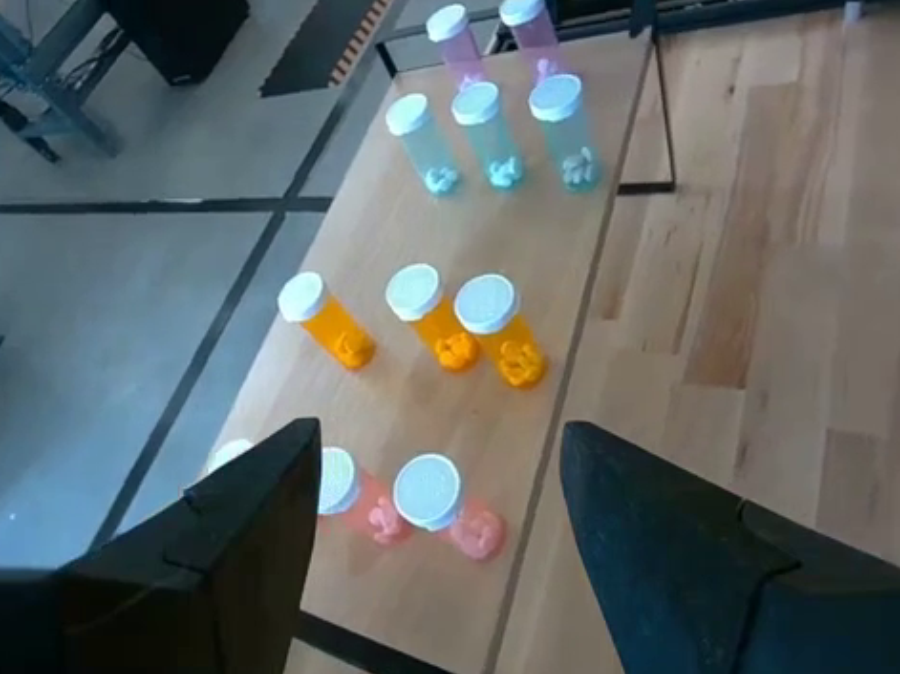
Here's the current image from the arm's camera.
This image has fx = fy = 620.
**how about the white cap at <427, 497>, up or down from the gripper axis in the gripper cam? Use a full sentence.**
Pointing the TCP at the white cap at <427, 497> means moving it in the image down.

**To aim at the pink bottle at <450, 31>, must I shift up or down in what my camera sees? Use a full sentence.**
As shown by the wrist cam, the gripper reaches the pink bottle at <450, 31> in aim by moving up.

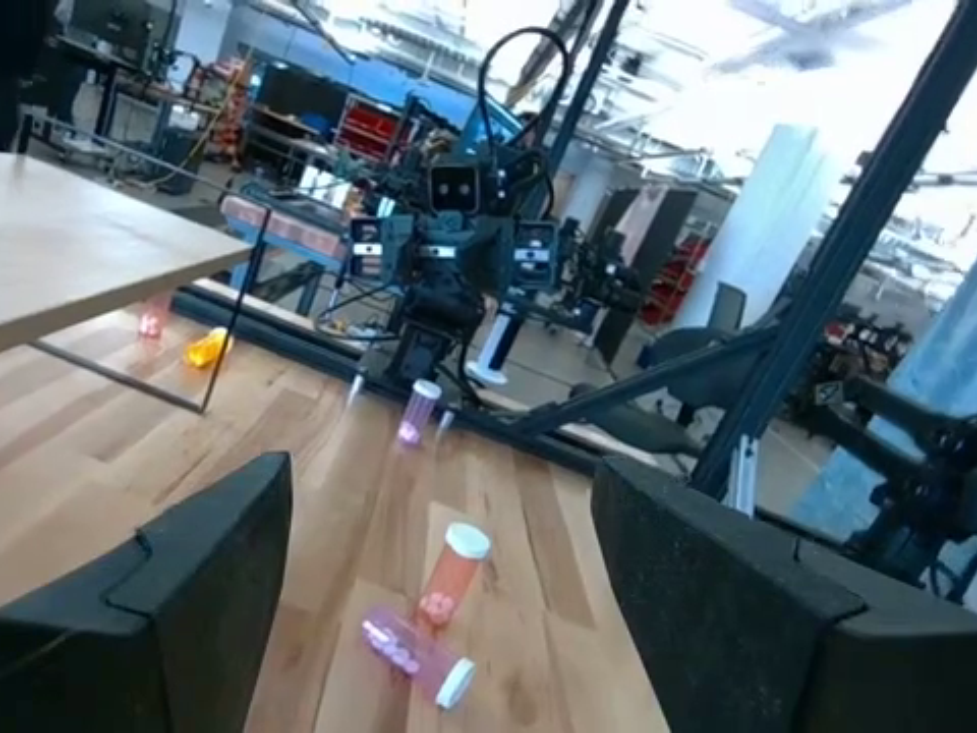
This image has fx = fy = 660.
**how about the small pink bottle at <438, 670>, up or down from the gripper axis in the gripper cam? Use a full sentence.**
Pointing the TCP at the small pink bottle at <438, 670> means moving it in the image down.

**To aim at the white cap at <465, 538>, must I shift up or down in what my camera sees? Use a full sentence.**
As shown by the wrist cam, the gripper reaches the white cap at <465, 538> in aim by moving down.

